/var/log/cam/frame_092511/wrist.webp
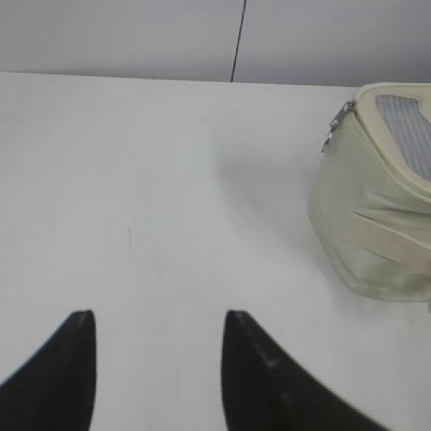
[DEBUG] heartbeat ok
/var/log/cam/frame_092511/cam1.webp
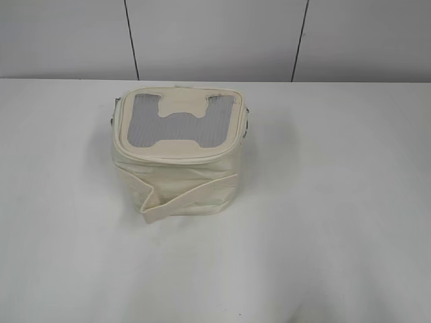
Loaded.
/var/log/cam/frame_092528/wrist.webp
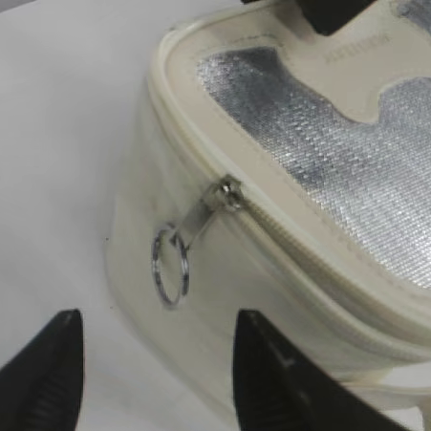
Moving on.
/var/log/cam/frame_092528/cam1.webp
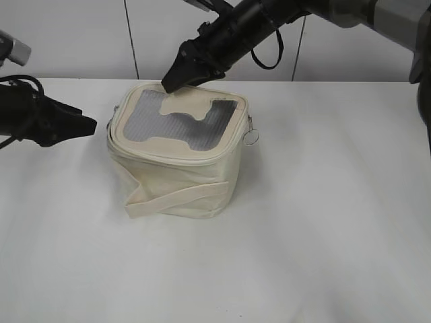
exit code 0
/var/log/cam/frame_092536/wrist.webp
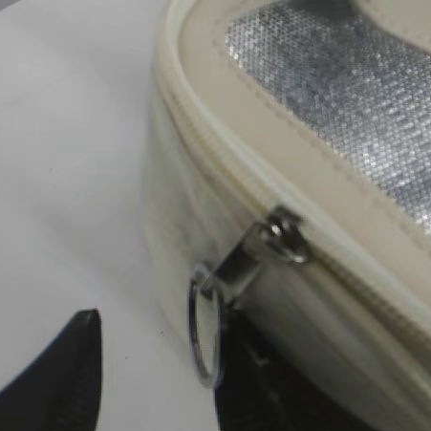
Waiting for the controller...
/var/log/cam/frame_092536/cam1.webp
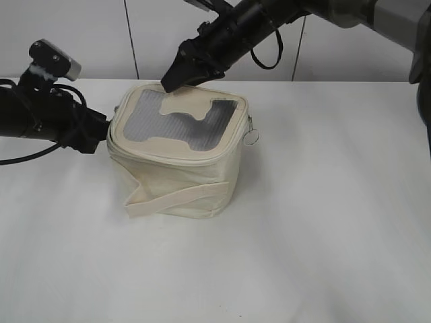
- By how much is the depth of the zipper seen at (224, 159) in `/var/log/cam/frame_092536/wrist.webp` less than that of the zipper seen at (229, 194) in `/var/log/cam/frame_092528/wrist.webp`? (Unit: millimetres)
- 47 mm
